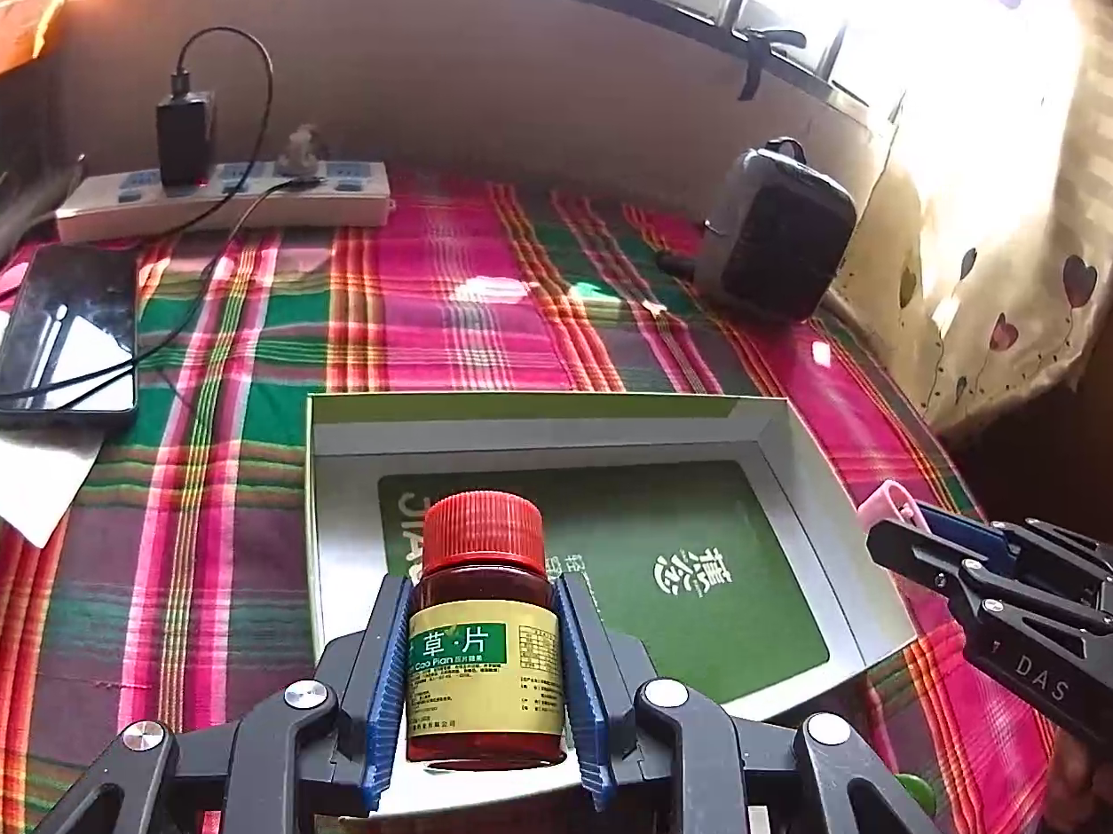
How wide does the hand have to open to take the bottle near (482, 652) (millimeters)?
about 28 mm
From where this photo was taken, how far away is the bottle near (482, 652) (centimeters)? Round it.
about 9 cm
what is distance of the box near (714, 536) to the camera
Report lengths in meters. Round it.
about 0.23 m
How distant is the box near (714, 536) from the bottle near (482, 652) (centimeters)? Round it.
about 18 cm
